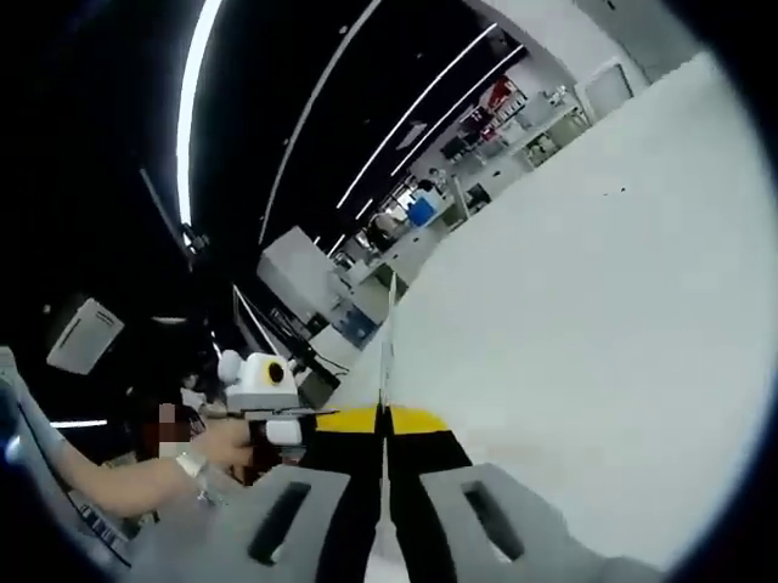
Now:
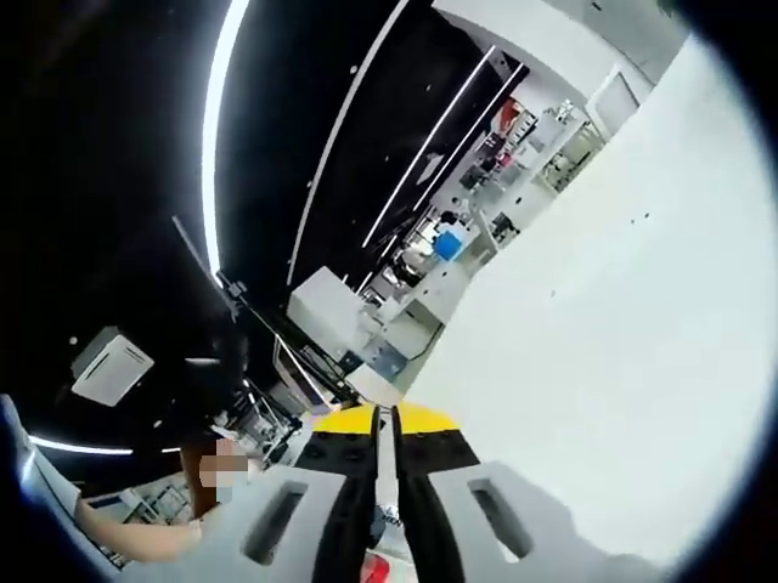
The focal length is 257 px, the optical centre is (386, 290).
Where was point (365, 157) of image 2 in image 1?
[346, 118]
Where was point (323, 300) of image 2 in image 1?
[294, 261]
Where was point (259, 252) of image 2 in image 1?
[231, 209]
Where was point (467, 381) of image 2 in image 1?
[421, 341]
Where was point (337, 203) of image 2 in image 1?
[313, 163]
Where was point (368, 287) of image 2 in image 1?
[340, 250]
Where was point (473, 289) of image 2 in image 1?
[441, 253]
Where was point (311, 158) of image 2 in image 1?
[290, 115]
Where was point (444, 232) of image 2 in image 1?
[419, 199]
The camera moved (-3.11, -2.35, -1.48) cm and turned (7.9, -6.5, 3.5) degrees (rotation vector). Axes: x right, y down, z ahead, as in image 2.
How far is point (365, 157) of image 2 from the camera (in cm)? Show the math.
Same point in image 1: (346, 118)
Lens distortion: too large to triangulate
Depth by eye ≈ 343.5 cm
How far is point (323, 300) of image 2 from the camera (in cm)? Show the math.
Same point in image 1: (294, 261)
Lens distortion: small
Corrected for the turn = (294, 261) rotated by (-7.9, 6.5, -3.5) degrees = (326, 302)
Parallax in x = 326 - 323 = 3 px, too small to triangulate
Depth by eye ≈ 455.9 cm
